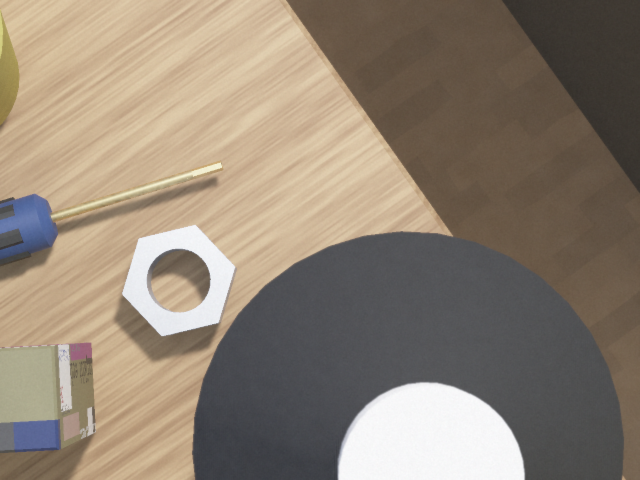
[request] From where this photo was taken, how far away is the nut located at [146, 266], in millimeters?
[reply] 599 mm
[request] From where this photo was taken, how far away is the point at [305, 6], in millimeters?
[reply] 1385 mm
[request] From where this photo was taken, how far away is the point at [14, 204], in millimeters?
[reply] 601 mm
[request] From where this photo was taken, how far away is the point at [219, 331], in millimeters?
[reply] 615 mm
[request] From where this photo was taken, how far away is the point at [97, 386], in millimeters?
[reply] 615 mm
